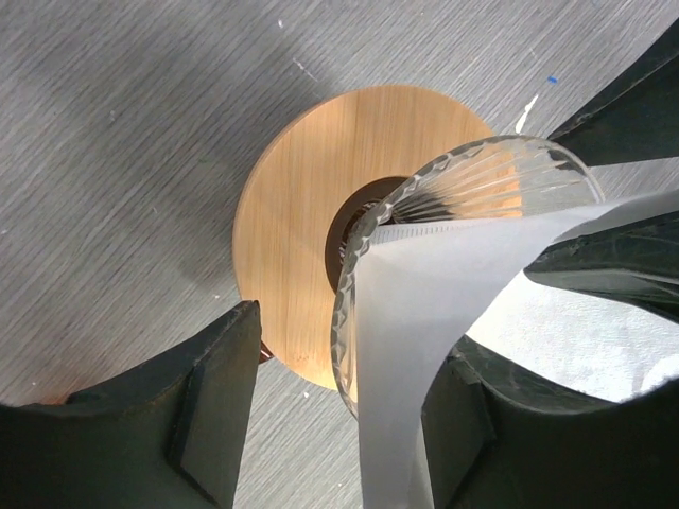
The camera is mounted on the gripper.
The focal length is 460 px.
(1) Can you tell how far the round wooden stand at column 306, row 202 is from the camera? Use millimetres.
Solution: 159 mm
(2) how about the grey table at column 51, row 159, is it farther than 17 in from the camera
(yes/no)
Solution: no
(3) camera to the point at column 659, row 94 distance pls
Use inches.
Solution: 4.1 in
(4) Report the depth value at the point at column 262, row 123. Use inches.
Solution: 9.4 in
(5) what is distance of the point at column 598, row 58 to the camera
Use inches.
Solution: 12.0 in
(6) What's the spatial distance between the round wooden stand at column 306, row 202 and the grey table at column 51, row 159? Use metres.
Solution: 0.135 m
